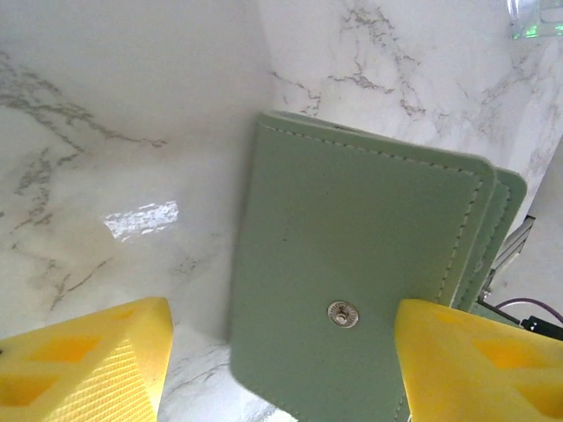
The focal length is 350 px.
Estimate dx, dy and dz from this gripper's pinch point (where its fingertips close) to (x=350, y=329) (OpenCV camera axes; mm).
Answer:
(21, 8, 12)

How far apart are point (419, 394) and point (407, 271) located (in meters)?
0.029

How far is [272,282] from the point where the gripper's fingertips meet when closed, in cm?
2.6

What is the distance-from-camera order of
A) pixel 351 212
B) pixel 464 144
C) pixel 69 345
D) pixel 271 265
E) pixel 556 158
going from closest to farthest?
pixel 69 345 < pixel 351 212 < pixel 271 265 < pixel 464 144 < pixel 556 158

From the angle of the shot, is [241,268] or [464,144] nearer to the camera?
[241,268]

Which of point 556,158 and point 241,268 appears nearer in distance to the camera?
point 241,268

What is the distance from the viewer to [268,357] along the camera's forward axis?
132 millimetres

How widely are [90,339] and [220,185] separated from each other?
0.059 m

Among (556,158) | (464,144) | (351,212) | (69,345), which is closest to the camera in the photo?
(69,345)

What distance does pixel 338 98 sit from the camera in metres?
0.136

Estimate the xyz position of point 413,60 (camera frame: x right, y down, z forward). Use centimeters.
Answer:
(6.3, -7.1, 16.1)

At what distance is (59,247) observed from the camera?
0.286 ft

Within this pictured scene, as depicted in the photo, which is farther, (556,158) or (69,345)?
(556,158)

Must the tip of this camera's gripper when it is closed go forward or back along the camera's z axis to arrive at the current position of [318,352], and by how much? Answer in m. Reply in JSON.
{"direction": "forward", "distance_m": 0.022}

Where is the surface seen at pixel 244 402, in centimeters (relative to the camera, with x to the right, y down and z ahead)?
(-1.9, 10.2, 18.0)

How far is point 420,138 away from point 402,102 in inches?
1.46

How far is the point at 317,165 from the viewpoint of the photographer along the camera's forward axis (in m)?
0.099

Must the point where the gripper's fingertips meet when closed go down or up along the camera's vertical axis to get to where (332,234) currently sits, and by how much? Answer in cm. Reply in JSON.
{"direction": "up", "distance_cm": 2.2}

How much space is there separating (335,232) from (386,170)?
0.024 m

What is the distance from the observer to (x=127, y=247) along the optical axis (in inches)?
3.94

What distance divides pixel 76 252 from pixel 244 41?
0.246 ft

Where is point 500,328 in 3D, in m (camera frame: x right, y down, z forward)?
(0.047, 0.025, 0.073)

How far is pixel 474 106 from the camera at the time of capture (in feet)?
0.766

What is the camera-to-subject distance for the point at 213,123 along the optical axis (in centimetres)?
10.3

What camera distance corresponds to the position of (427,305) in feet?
0.277

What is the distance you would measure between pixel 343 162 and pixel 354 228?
1.9cm

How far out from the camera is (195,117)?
9.8cm
